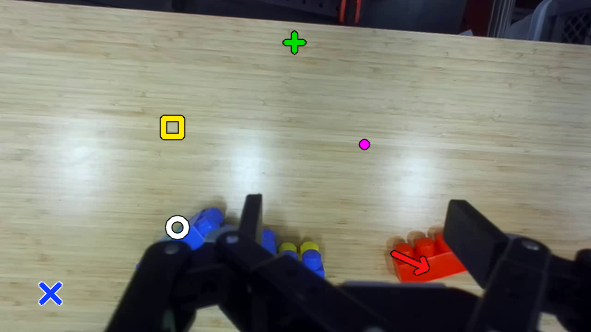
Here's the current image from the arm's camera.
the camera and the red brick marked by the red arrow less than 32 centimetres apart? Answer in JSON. {"estimate": false}
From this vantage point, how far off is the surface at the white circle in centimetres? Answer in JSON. {"estimate_cm": 49.7}
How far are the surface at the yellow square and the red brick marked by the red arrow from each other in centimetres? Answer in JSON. {"estimate_cm": 41.1}
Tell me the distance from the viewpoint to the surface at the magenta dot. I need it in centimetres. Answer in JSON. {"estimate_cm": 48.2}
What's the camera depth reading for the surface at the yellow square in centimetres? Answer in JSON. {"estimate_cm": 46.6}
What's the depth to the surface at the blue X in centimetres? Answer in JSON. {"estimate_cm": 51.3}
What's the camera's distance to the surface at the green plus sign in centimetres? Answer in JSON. {"estimate_cm": 45.0}
